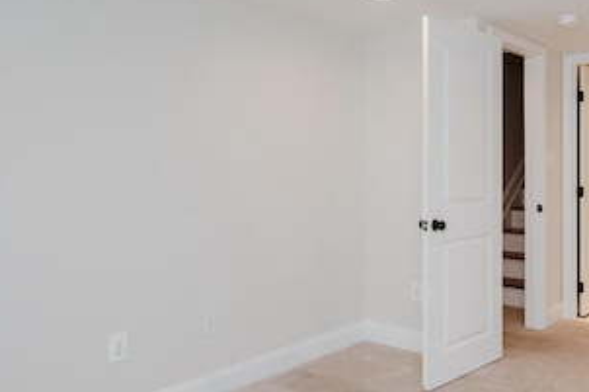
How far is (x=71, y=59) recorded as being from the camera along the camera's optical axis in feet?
9.47

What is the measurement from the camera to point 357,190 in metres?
4.27

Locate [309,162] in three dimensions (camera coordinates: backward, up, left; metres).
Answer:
(-3.93, 0.22, -0.11)

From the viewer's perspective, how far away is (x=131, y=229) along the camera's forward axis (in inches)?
123

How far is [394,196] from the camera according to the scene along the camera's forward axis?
412 centimetres

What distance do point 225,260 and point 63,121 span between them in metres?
1.13

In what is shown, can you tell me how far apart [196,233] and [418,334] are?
1.66m

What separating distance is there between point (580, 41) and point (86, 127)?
10.9 feet

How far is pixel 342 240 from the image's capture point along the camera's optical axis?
13.7 ft

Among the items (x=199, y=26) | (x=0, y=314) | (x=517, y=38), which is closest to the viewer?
(x=0, y=314)

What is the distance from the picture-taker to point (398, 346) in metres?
4.11

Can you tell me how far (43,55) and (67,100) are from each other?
211 mm

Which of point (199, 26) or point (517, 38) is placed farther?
point (517, 38)

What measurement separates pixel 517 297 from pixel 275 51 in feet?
9.95

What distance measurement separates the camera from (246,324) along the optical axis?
3.62 metres

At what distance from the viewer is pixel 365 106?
427 cm

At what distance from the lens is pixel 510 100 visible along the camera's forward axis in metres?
6.09

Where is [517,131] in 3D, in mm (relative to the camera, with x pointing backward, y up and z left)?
(-6103, 681, -2364)

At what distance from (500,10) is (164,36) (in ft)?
6.21

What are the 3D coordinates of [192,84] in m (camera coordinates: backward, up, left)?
(-3.31, 0.59, 0.52)

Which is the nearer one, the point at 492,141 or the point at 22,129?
the point at 22,129

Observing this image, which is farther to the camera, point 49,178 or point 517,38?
point 517,38

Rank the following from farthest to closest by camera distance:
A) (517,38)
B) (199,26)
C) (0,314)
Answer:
(517,38), (199,26), (0,314)
